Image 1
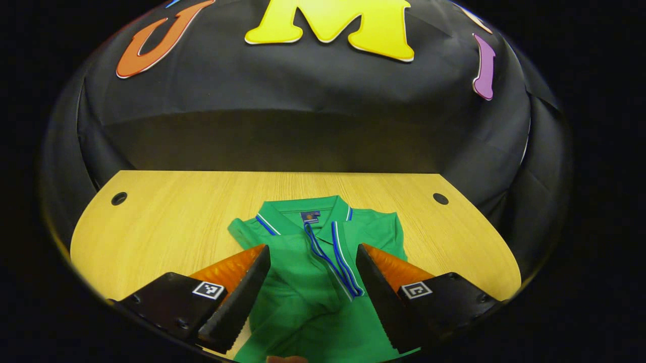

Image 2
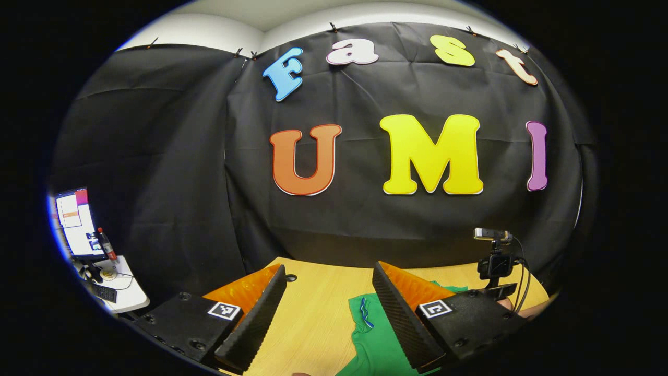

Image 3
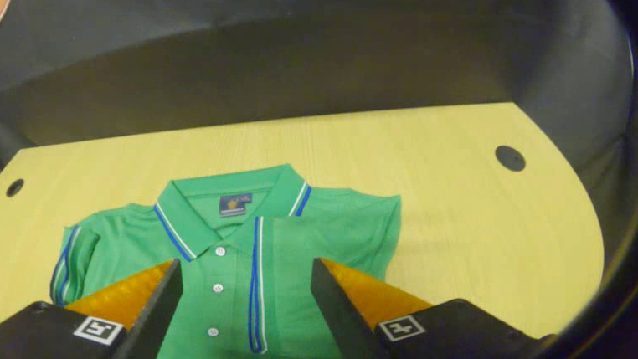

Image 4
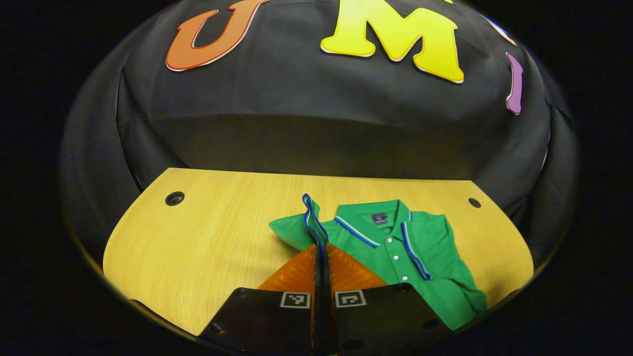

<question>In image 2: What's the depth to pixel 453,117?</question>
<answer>Roughly 15.3in.</answer>
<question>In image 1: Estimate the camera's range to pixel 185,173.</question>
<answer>It's roughly 11.9in from the lens.</answer>
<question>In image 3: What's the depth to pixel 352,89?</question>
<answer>It's about 13.7in away.</answer>
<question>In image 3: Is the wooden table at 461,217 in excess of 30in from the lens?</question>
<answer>no</answer>
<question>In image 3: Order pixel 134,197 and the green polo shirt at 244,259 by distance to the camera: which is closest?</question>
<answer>The green polo shirt at 244,259 sits closer.</answer>
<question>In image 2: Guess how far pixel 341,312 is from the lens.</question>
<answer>I'd estimate 13.1in.</answer>
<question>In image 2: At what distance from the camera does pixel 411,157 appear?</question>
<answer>I'd say 18.2in.</answer>
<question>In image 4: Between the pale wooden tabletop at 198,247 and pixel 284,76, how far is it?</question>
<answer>They're about 15.1in apart.</answer>
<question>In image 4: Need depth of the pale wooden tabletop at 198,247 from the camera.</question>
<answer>The camera is 7.9in from the pale wooden tabletop at 198,247.</answer>
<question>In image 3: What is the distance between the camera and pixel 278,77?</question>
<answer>I'd say 12.3in.</answer>
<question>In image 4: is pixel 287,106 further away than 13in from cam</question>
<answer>no</answer>
